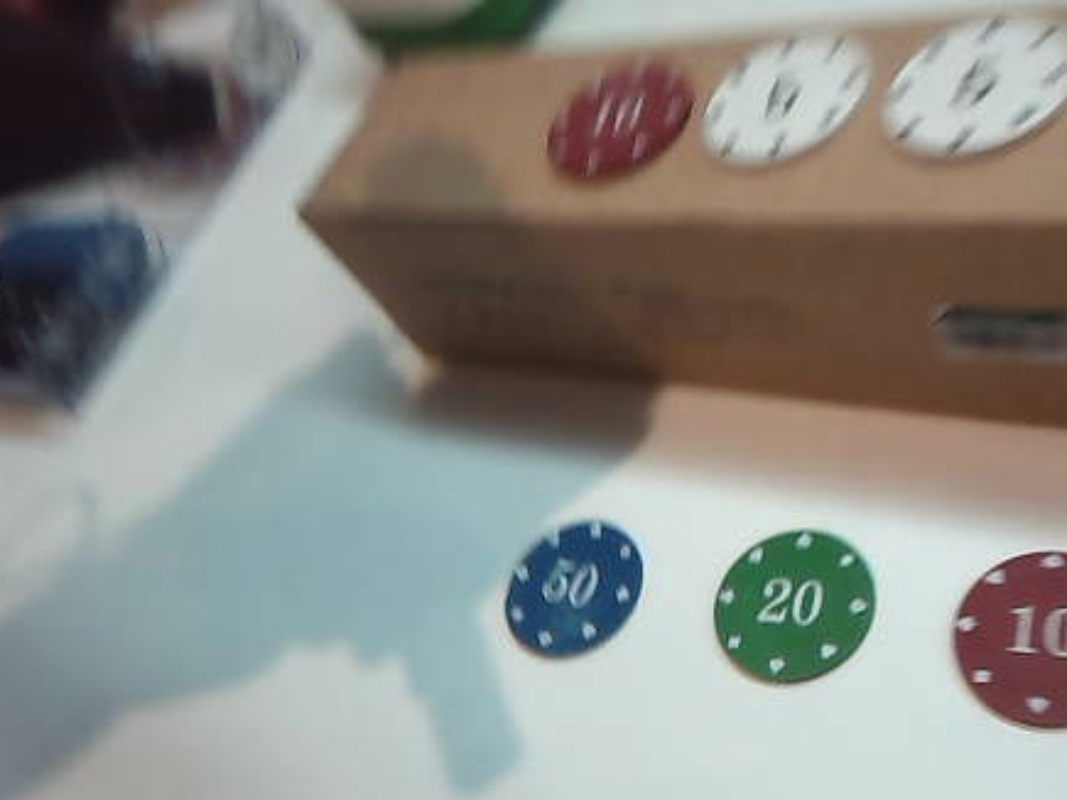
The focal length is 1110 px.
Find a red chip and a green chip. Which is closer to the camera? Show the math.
Red chip: pixel (1051, 626), depth ≈ 22.9 cm
Green chip: pixel (795, 602), depth ≈ 25.6 cm
Depths: 22.9 < 25.6
Closer: red chip
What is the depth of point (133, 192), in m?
0.480
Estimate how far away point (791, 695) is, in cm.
24.5
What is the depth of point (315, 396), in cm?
37.1
